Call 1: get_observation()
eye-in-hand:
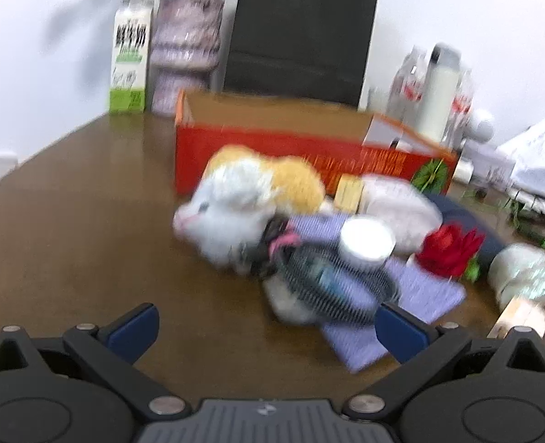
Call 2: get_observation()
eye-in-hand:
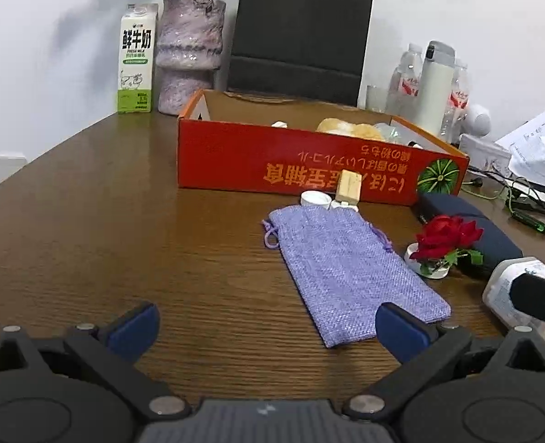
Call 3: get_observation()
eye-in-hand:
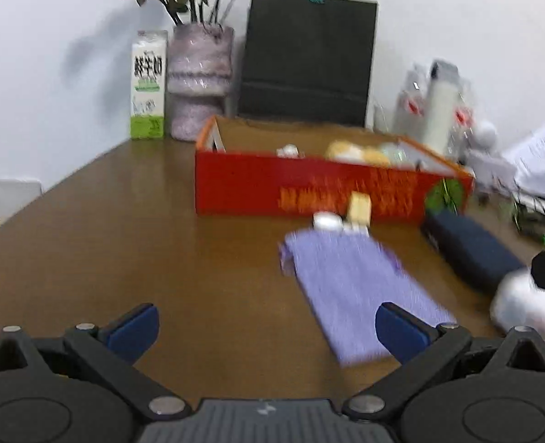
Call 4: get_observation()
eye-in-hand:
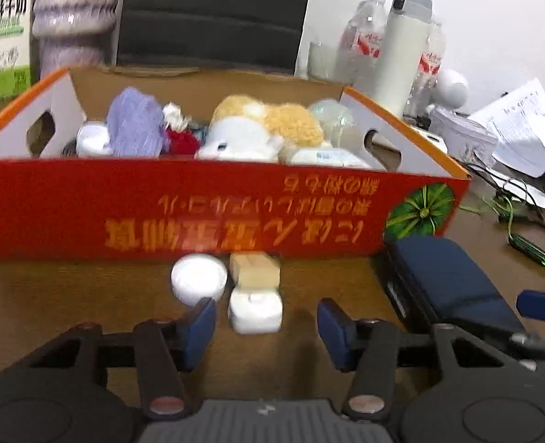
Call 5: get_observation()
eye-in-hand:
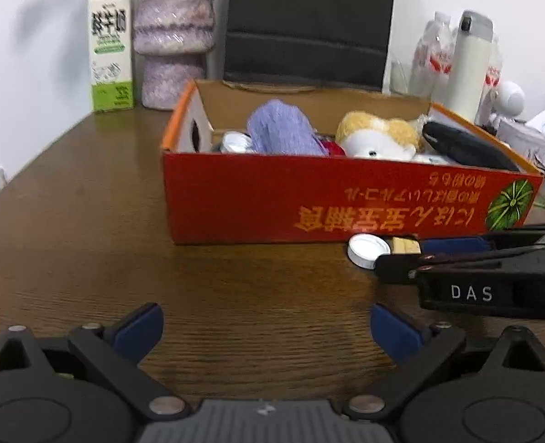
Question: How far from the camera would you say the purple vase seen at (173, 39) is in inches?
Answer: 17 inches.

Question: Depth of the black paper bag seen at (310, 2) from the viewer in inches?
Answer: 17 inches.

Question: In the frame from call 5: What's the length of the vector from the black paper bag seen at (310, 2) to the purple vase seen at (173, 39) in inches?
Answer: 8 inches.

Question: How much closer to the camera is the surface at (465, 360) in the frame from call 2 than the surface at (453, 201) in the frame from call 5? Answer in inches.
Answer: 6 inches.

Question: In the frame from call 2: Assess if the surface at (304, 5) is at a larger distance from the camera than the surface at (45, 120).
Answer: No.

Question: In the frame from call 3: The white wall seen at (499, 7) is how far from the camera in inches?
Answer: 24 inches.

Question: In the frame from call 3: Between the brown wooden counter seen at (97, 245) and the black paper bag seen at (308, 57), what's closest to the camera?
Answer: The brown wooden counter.

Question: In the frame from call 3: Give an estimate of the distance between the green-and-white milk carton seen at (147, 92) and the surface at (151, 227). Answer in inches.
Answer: 17 inches.

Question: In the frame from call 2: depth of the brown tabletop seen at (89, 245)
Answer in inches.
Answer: 9 inches.

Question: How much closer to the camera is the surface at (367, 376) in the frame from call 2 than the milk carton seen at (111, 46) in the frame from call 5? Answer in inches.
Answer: 11 inches.

